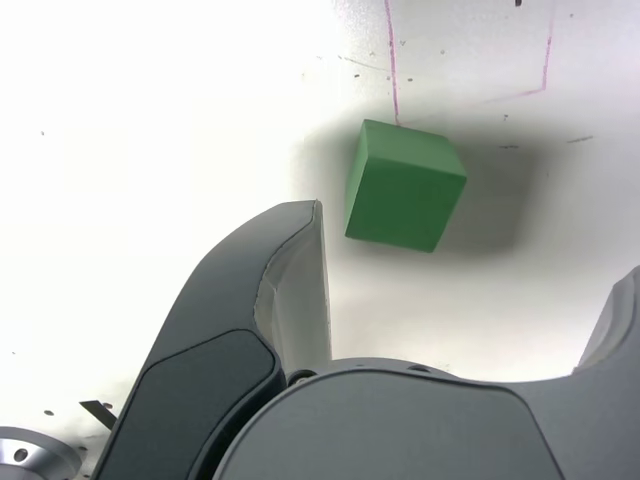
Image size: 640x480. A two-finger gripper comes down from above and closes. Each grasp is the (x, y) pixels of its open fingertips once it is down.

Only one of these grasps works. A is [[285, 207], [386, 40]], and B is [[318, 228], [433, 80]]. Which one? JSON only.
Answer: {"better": "B", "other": "slips"}

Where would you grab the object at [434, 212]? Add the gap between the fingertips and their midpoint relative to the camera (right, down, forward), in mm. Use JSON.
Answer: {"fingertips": [[332, 238], [418, 75]], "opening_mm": 88, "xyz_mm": [24, -33, 181]}

